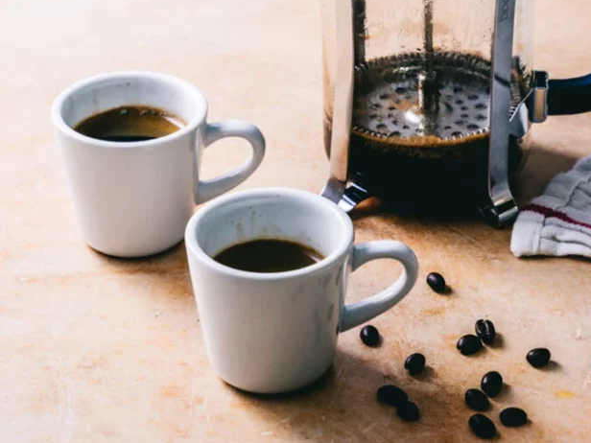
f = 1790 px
- Which lies at the greater depth: the white ceramic mug seen at (281, 302) or the brewed coffee in carafe seen at (424, 128)?
- The brewed coffee in carafe
- How about the white ceramic mug seen at (281, 302), does it exceed 17 cm across? Reply YES or NO.
- NO
- Is the brewed coffee in carafe seen at (424, 128)'s width bigger than 6 cm? Reply YES or NO.
- YES
